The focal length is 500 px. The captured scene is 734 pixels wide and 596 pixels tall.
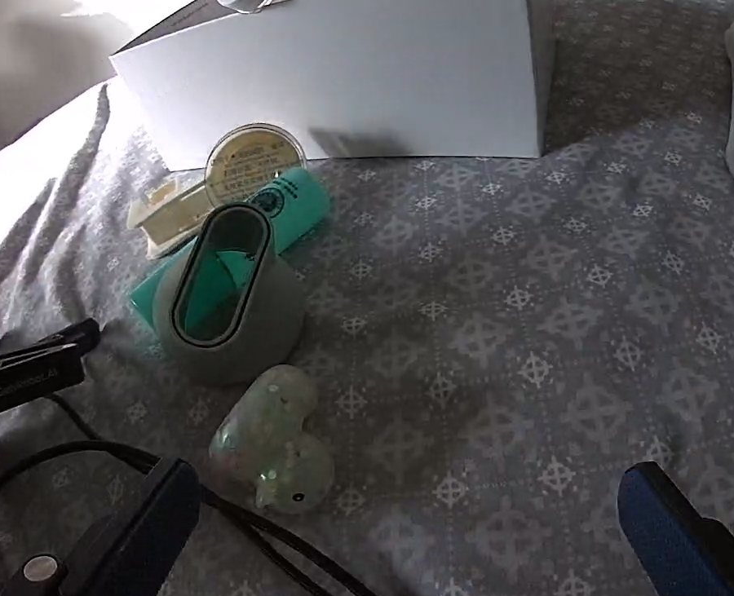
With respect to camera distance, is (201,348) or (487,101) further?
(487,101)

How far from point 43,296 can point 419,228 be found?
0.872 feet

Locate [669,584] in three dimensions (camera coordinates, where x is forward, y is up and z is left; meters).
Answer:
(0.070, -0.054, -0.056)

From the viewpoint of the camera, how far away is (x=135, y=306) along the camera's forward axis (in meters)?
0.227

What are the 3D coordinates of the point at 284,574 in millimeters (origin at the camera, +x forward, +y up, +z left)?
(153, -94, 30)

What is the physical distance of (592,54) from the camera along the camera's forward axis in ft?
1.141

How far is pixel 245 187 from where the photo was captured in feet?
0.961

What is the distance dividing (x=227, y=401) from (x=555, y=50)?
14.41 inches

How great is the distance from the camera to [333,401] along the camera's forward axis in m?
0.199

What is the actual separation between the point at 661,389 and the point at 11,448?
12.68 inches

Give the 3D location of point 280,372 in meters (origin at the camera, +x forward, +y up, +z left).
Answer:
(0.173, -0.026, 0.030)

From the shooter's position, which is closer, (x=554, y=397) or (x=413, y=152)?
(x=554, y=397)

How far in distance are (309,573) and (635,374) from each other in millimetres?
138

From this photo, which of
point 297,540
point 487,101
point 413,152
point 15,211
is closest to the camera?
point 297,540

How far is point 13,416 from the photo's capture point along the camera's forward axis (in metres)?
0.240

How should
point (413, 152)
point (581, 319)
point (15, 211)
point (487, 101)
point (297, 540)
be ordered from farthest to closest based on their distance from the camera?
1. point (15, 211)
2. point (413, 152)
3. point (487, 101)
4. point (581, 319)
5. point (297, 540)

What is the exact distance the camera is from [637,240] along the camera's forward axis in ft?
0.684

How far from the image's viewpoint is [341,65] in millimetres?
267

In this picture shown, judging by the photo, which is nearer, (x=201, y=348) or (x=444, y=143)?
(x=201, y=348)

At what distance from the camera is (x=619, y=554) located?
0.128 m

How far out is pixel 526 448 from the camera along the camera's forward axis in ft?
0.534

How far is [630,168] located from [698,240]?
0.065 m

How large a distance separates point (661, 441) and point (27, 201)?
0.542 m
